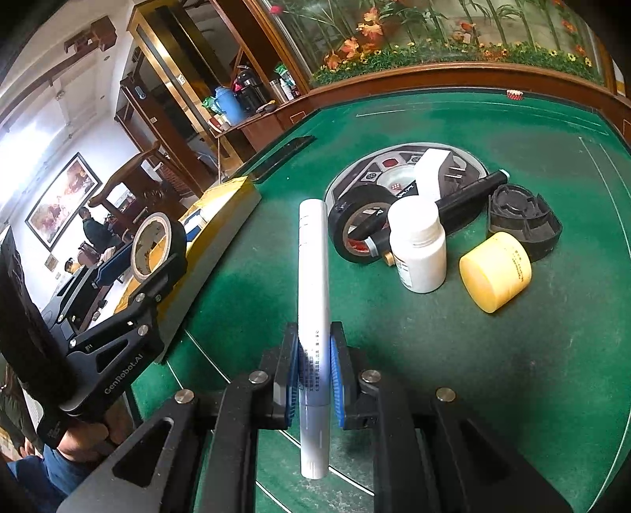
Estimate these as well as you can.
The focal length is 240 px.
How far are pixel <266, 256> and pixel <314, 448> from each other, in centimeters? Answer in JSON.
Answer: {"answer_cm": 20.7}
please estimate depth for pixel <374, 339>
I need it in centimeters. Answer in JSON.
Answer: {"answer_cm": 15.2}
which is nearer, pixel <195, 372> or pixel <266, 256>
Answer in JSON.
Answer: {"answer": "pixel <195, 372>"}
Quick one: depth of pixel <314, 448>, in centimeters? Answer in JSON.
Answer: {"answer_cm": 8.7}
